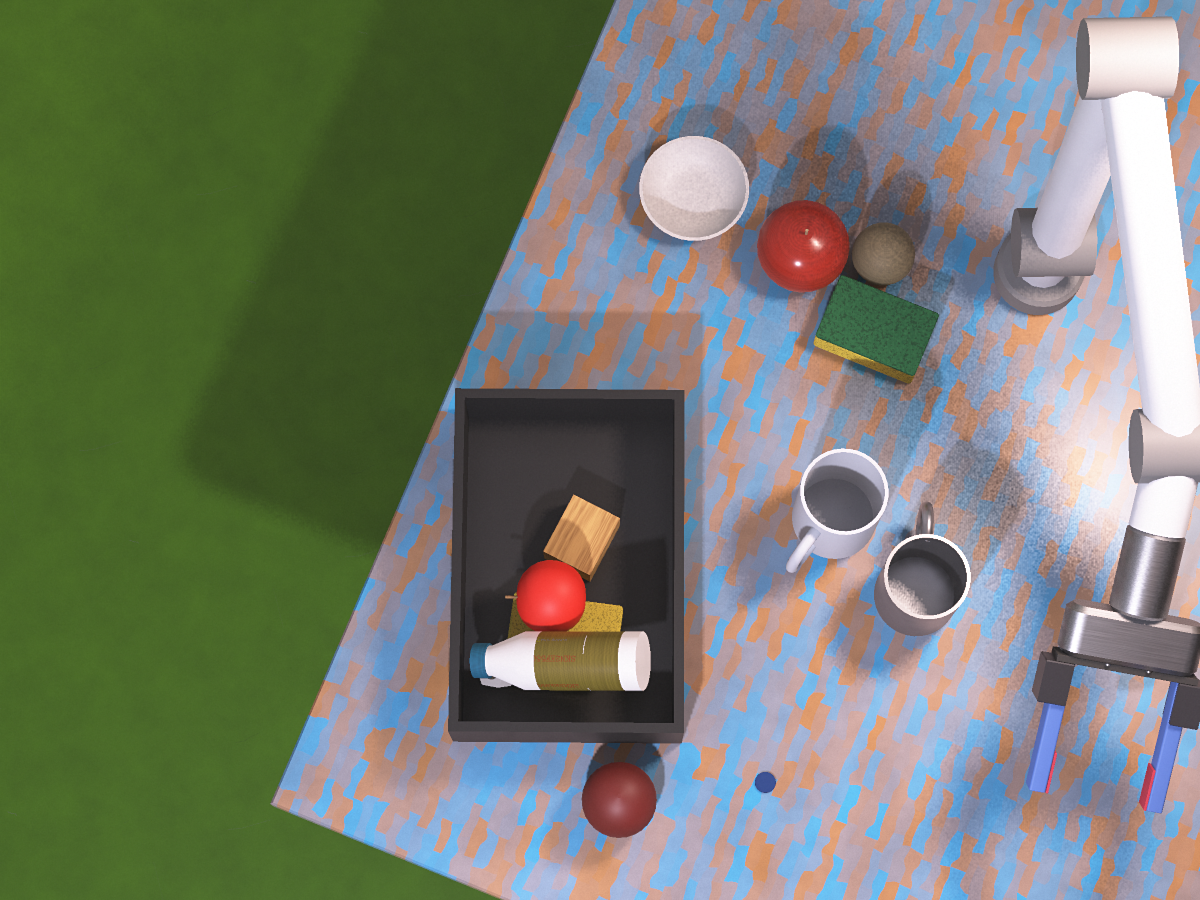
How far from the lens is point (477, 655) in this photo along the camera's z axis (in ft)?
7.59

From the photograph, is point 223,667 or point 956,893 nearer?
point 956,893

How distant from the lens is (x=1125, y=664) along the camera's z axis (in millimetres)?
2190

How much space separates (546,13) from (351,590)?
2.550 ft

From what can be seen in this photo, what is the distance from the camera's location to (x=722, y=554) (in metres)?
2.41

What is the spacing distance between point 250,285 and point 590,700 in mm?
1154

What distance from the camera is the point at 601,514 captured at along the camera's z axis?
7.822ft

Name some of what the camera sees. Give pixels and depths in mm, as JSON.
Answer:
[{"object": "mug", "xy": [837, 506], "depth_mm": 2418}, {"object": "block", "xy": [582, 537], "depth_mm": 2380}]

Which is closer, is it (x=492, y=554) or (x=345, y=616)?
(x=492, y=554)

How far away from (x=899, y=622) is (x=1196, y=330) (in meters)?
0.39

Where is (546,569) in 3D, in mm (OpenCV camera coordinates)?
(-46, 102, 2316)

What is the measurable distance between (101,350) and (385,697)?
1107mm

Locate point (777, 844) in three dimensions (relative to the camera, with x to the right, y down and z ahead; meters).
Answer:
(0.154, 0.342, 2.355)

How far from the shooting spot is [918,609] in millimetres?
2397

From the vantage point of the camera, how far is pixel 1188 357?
6.944 ft

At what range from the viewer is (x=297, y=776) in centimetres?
237.0

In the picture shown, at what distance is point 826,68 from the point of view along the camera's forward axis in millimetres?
2514

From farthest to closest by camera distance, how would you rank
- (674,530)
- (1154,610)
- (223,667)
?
(223,667), (674,530), (1154,610)
